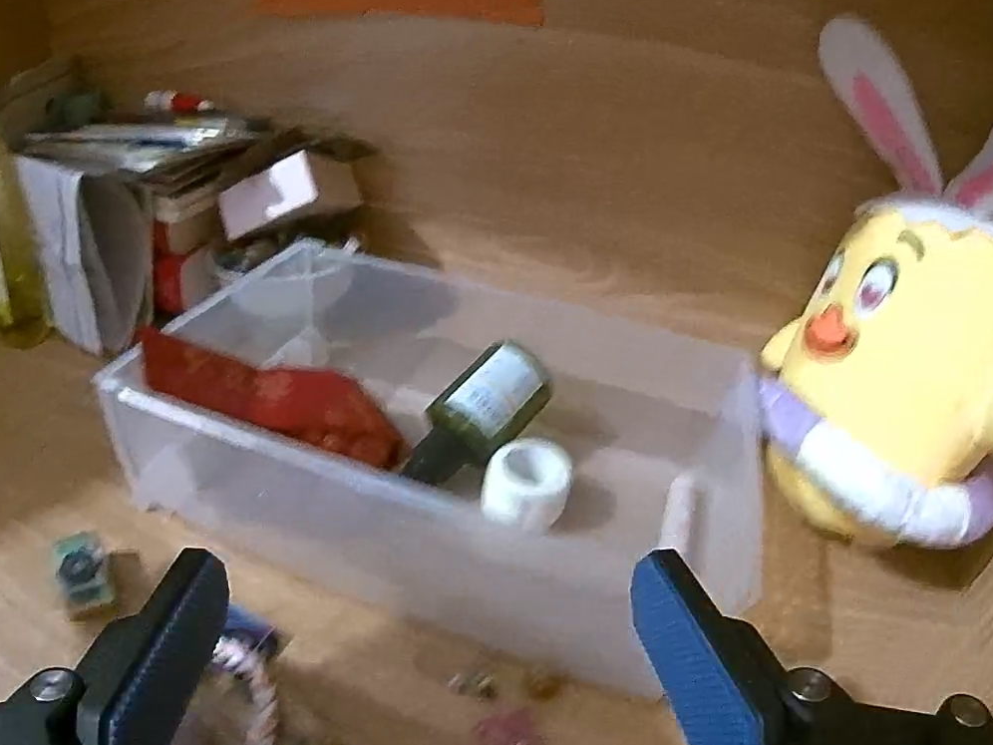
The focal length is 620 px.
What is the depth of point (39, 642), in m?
0.209
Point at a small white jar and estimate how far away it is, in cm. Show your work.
Pixel: (526, 483)
Endpoints: (484, 472), (569, 493)
Size in pixels = sqrt((569 - 484)^2 + (493 - 472)^2) = 88 px
True size: about 4.0 cm
Distance from the camera = focal length * true size / size in pixels = 620 * 4.0 / 88 = 28.2 cm
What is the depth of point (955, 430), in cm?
19.1
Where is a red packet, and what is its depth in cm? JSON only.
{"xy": [276, 396], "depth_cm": 27.0}
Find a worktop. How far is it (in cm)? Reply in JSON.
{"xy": [910, 628], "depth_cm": 22.2}
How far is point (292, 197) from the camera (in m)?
0.368
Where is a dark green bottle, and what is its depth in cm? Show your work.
Pixel: (487, 403)
Endpoints: (443, 391), (500, 447)
Size in pixels = sqrt((500 - 443)^2 + (447 - 391)^2) = 80 px
True size: about 3.7 cm
Distance from the camera = focal length * true size / size in pixels = 620 * 3.7 / 80 = 28.7 cm
